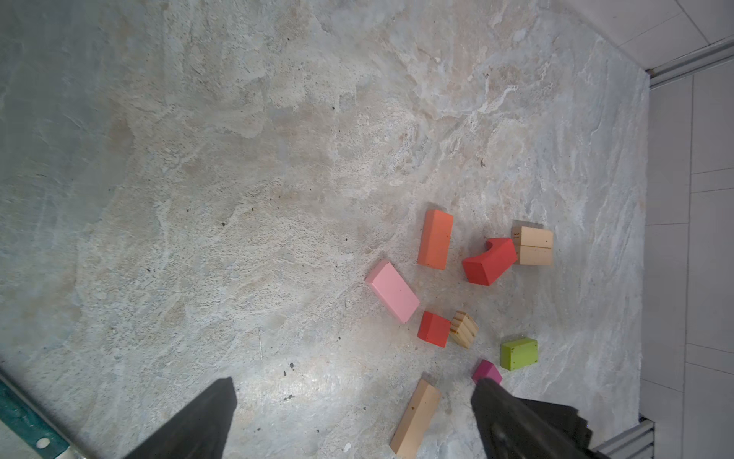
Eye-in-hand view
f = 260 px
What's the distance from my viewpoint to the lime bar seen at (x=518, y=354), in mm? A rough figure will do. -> 352 mm
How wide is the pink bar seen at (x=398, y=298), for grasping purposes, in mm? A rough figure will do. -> 32 mm
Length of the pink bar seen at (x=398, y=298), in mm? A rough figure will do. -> 64 mm
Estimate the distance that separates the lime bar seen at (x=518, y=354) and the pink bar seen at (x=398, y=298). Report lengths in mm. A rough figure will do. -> 218 mm
